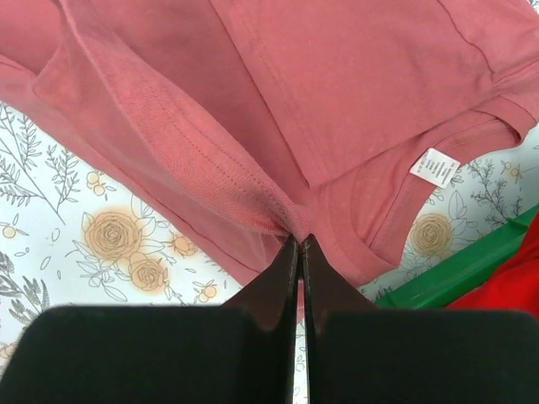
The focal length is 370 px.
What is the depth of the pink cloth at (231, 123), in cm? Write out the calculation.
Actual span ~ 38.5 cm
Endpoints: (38, 123), (534, 123)
Span in the image = 534 - 38 = 496 px
Depth = focal length * actual span / span in the image = 370 * 38.5 / 496 = 28.7 cm
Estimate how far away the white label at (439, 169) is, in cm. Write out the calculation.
Actual span ~ 3.2 cm
Endpoints: (419, 159), (452, 176)
Span in the image = sqrt((452 - 419)**2 + (176 - 159)**2) = 37 px
Depth = focal length * actual span / span in the image = 370 * 3.2 / 37 = 32.0 cm
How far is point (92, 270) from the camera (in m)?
0.30
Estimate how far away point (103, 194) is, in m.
0.29
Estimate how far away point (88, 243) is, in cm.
29.5
